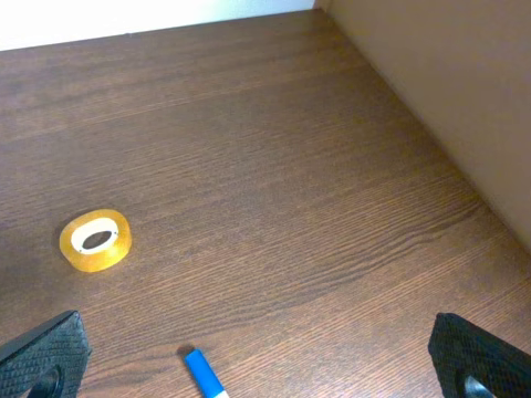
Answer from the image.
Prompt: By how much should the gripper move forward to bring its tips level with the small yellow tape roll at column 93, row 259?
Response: Close to 7.4 inches.

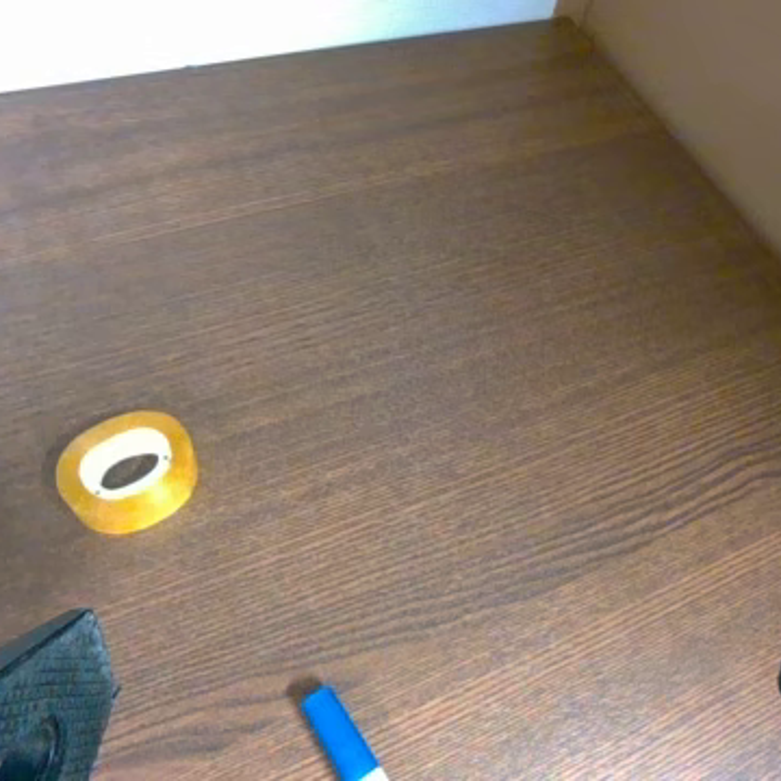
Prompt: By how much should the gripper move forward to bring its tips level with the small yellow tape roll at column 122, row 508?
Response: Close to 7.4 inches.

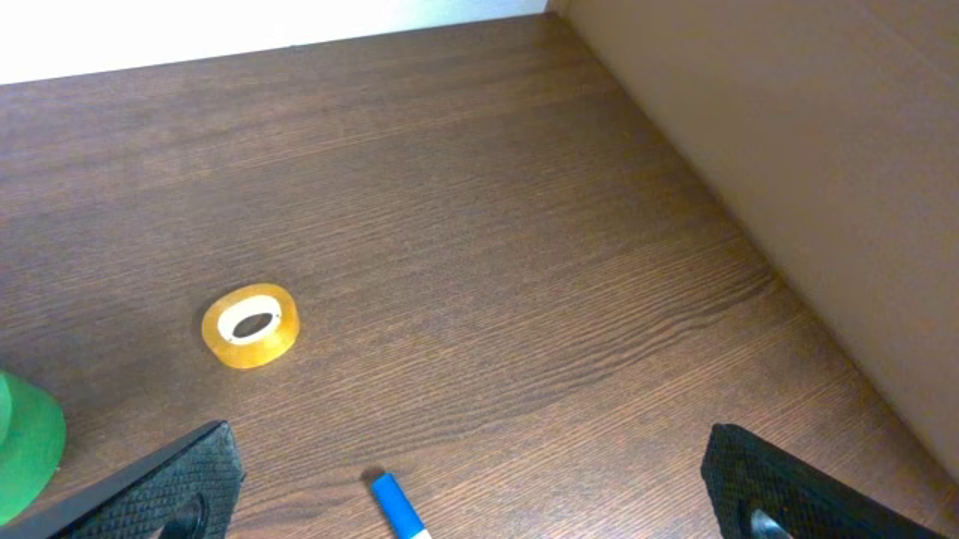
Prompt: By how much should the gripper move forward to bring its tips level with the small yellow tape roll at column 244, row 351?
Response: Close to 7.4 inches.

